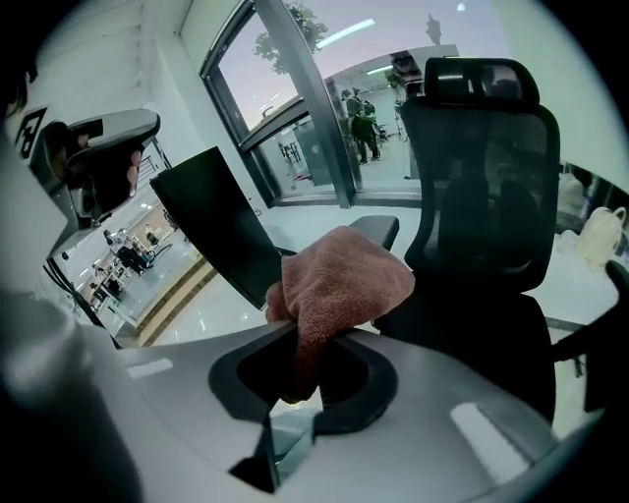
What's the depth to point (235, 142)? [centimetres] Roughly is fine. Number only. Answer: 114
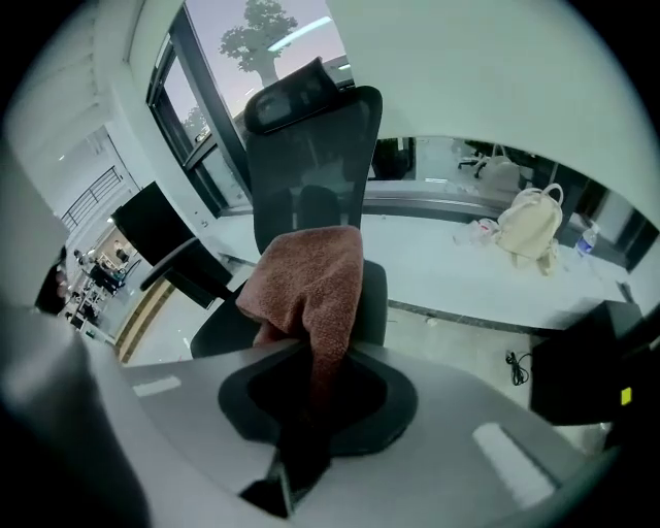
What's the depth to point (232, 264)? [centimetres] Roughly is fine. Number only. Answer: 157
